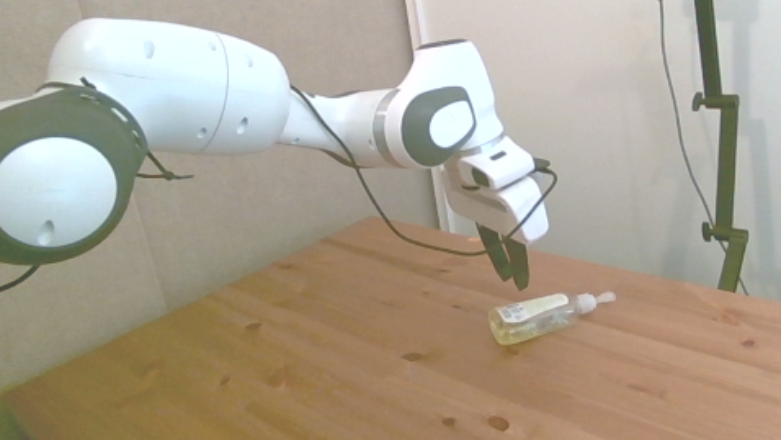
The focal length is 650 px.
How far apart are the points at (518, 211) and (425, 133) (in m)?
0.152
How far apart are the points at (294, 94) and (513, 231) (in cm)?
30.6
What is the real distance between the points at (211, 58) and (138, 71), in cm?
5.8
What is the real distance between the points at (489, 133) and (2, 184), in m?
0.512
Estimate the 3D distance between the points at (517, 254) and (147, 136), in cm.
49.4
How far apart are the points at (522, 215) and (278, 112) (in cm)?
32.2
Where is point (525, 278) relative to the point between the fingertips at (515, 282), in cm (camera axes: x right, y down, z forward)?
1.2, -0.9, -2.2
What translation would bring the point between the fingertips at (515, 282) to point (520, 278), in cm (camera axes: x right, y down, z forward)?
0.5, -1.0, -2.7
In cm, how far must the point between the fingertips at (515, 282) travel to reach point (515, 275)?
3.8
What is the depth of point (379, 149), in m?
0.734
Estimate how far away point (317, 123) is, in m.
0.740
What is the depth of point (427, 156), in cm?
71.2
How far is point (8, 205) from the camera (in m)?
0.381
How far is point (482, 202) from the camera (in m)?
0.839
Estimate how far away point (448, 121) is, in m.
0.721
